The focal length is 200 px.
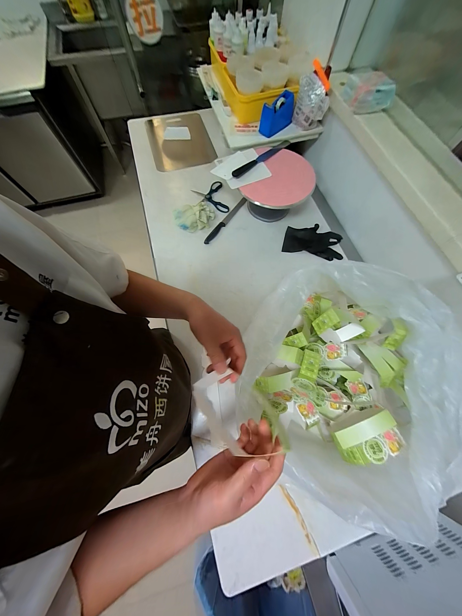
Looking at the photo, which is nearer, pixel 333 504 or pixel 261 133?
pixel 333 504

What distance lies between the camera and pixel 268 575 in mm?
471

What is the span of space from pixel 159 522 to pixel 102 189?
2220mm

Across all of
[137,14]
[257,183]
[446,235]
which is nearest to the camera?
[446,235]

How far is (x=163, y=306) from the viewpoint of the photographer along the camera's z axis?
35.3 centimetres

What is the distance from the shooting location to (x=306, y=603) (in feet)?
2.633

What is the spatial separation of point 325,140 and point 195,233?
0.653 m

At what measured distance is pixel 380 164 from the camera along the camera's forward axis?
2.212 feet

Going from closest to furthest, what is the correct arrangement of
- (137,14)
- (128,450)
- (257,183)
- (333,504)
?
(128,450) → (333,504) → (257,183) → (137,14)

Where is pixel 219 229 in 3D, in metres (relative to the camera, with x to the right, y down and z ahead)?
(-0.049, -0.318, 0.813)

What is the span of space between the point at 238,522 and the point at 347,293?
2.168ft

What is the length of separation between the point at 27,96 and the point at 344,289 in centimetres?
204.8

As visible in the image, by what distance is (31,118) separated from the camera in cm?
131.1

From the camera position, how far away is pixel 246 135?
78.5 centimetres

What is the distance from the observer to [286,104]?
72.5 cm

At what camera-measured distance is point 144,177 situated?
2.998 ft

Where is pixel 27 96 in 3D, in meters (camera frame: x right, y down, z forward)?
(-1.214, -1.261, 1.192)

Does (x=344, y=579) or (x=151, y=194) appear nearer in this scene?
(x=344, y=579)

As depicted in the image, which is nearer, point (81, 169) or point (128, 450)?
point (128, 450)

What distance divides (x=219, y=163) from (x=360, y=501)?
1.003 meters

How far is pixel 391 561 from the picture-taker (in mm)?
437

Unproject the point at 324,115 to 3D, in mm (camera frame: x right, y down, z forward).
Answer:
(345, -708, 737)

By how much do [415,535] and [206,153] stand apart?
1.340 metres
